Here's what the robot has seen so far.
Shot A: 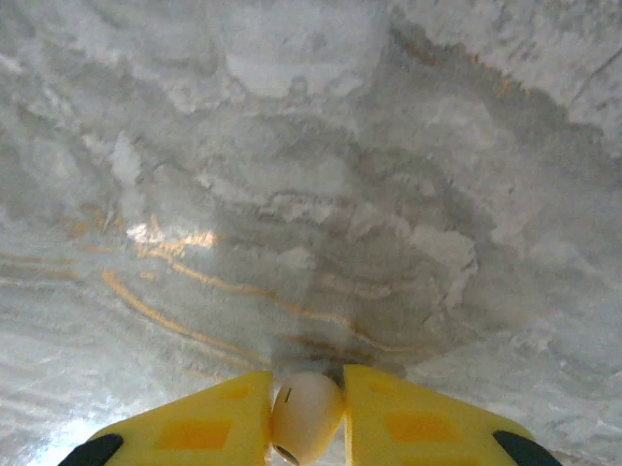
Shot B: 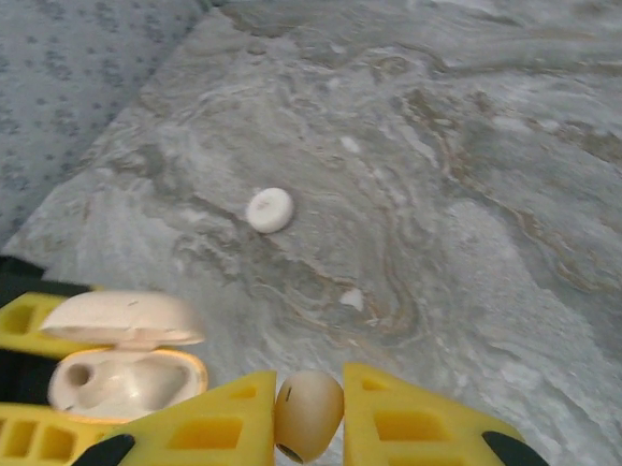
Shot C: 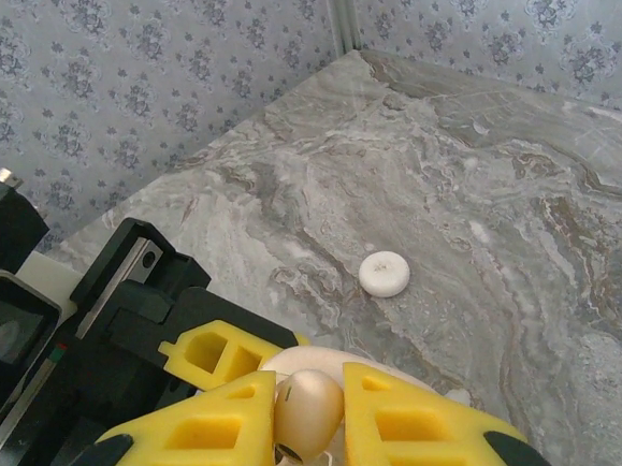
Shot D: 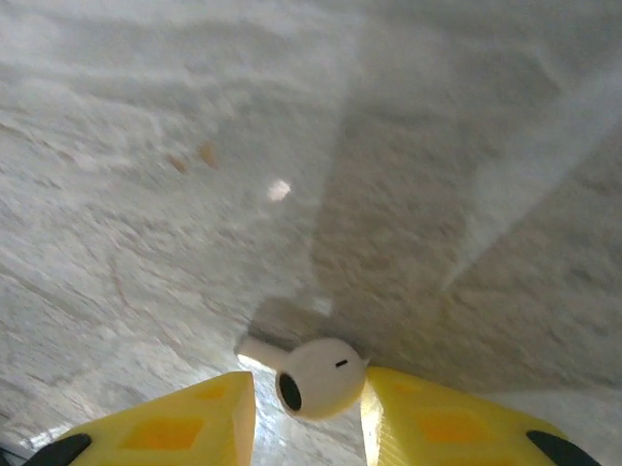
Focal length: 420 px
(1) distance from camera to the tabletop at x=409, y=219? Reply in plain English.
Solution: Along the camera's viewing axis, the tabletop at x=409, y=219 is 0.070 metres out.
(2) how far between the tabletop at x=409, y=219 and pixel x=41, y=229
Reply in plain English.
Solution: The distance separating the tabletop at x=409, y=219 and pixel x=41, y=229 is roughly 0.099 metres.
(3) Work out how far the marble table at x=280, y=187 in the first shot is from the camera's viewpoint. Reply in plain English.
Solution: The camera is separated from the marble table at x=280, y=187 in the first shot by 0.075 metres.
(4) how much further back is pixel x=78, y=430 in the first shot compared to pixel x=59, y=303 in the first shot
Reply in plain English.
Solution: The distance from the camera to pixel x=78, y=430 in the first shot exceeds that to pixel x=59, y=303 in the first shot by 0.023 metres.
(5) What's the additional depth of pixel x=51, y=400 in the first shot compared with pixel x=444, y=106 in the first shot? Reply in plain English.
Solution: Depth-wise, pixel x=51, y=400 in the first shot exceeds pixel x=444, y=106 in the first shot by 0.045 metres.
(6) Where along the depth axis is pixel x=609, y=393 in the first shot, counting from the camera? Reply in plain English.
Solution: In camera coordinates, pixel x=609, y=393 in the first shot has a depth of 0.091 metres.
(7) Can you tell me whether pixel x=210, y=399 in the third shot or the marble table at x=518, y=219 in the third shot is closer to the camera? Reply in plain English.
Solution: When pixel x=210, y=399 in the third shot and the marble table at x=518, y=219 in the third shot are compared by distance to the camera, the closer is pixel x=210, y=399 in the third shot.
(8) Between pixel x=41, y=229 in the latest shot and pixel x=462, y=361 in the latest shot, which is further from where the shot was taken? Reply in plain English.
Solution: Of pixel x=462, y=361 in the latest shot and pixel x=41, y=229 in the latest shot, the more remote from the camera is pixel x=41, y=229 in the latest shot.
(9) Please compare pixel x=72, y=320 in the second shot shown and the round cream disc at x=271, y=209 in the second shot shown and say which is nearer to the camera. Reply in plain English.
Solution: Depth-wise, of pixel x=72, y=320 in the second shot shown and the round cream disc at x=271, y=209 in the second shot shown, the nearer is pixel x=72, y=320 in the second shot shown.
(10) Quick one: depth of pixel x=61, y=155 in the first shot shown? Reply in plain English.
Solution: The distance from the camera to pixel x=61, y=155 in the first shot shown comes out to 0.076 metres.
